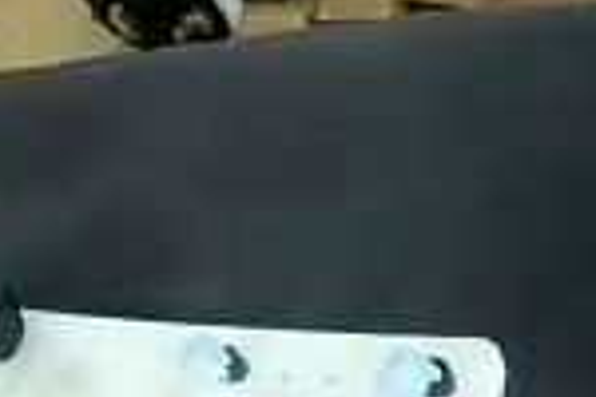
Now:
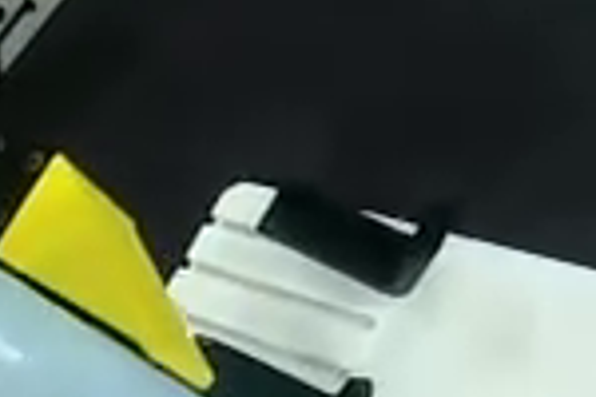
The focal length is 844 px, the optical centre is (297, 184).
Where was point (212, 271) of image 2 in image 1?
out of view
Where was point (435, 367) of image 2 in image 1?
out of view
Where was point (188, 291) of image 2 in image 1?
out of view
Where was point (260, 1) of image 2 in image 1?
out of view
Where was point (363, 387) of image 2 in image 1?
out of view
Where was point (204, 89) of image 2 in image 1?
out of view
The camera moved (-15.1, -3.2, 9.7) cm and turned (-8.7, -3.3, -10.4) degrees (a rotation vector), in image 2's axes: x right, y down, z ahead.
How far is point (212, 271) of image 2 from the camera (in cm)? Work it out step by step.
In image 1: out of view, so can't triangulate
Estimated depth ≈ 30.4 cm
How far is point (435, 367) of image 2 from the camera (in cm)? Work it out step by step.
In image 1: out of view, so can't triangulate
Estimated depth ≈ 25.6 cm
